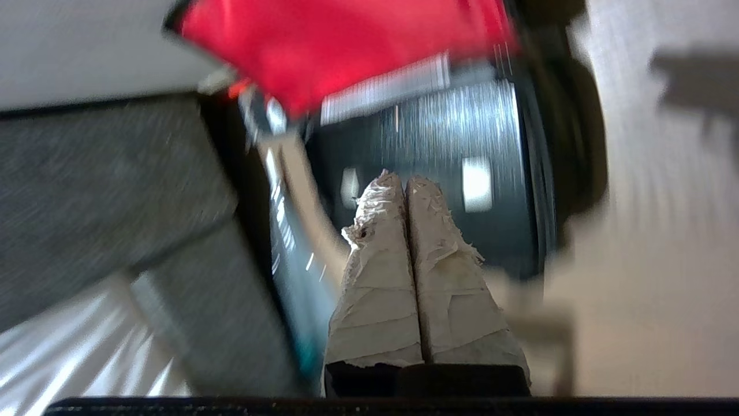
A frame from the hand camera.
> Could you estimate how far the spot at pixel <719, 170> is from the camera? In centimetres, please. Answer in a sentence.
The spot at pixel <719, 170> appears at a camera distance of 38.2 cm.
> Can you tell how far the spot at pixel <585, 230> is from the camera? In centimetres, please. Answer in a sentence.
The distance from the camera to the spot at pixel <585, 230> is 48.0 cm.
> So how far away from us is the spot at pixel <508, 259> in this picture? In centimetres, please. Answer in a sentence.
The camera is separated from the spot at pixel <508, 259> by 37.8 cm.
